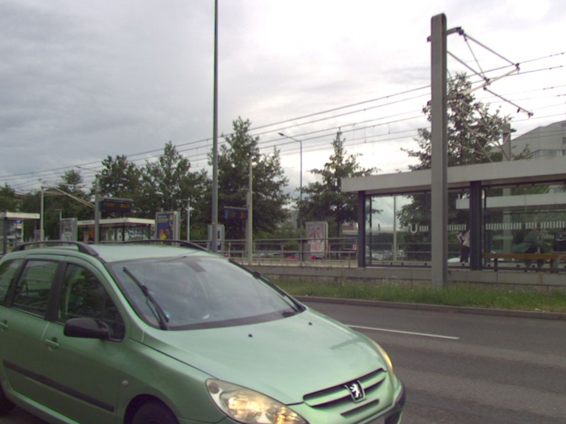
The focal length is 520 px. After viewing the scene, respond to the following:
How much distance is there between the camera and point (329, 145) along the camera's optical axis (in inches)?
1857

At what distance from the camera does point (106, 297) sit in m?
5.11

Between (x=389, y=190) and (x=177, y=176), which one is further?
(x=177, y=176)

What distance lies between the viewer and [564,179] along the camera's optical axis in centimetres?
1206

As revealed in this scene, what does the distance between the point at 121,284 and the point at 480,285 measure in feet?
34.1

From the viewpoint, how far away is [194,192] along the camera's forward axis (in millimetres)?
54873

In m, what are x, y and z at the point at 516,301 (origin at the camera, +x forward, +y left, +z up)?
(10.62, -4.87, -1.82)

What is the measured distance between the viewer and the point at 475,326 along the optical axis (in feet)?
29.8

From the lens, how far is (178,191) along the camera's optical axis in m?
62.4

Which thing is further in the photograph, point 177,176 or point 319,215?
point 177,176

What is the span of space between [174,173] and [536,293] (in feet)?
171

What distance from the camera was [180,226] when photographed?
72.5 ft

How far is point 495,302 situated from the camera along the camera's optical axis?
1089 centimetres

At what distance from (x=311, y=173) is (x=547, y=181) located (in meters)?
35.2

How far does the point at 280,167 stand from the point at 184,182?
37.1ft

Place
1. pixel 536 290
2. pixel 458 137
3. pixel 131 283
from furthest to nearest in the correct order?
pixel 458 137 → pixel 536 290 → pixel 131 283

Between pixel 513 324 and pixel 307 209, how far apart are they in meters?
37.7

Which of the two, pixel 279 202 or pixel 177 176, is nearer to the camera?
pixel 279 202

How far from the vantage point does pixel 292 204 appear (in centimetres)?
4785

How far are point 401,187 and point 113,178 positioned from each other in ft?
191

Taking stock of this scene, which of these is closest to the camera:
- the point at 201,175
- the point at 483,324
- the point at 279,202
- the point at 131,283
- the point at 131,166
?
the point at 131,283

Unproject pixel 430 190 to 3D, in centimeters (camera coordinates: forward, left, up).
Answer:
(1429, -406, 57)

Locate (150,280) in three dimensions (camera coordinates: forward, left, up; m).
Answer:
(5.64, 1.41, -0.72)
